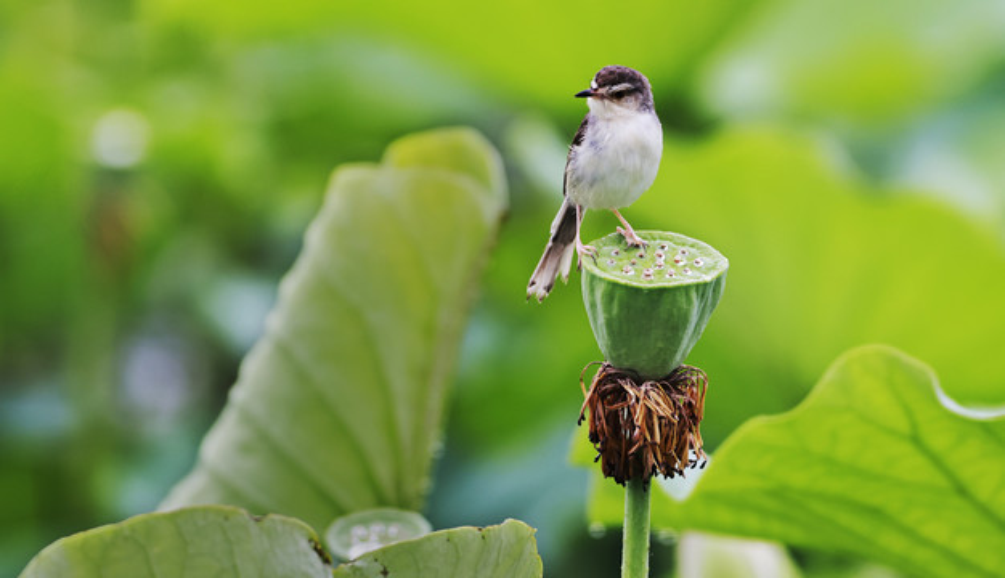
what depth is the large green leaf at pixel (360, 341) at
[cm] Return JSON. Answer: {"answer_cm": 117.4}
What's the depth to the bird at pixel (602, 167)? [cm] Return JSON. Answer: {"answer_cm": 80.6}
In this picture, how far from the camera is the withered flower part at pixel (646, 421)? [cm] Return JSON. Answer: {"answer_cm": 78.8}
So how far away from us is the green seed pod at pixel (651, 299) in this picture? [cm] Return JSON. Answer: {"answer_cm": 78.8}
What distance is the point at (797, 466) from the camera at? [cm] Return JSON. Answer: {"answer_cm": 109.4}
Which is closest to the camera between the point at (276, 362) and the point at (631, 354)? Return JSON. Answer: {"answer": "point at (631, 354)"}
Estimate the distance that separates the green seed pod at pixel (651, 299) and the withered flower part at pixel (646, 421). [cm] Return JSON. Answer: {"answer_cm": 5.2}
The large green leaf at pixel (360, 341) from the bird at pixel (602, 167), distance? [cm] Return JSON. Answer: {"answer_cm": 40.1}
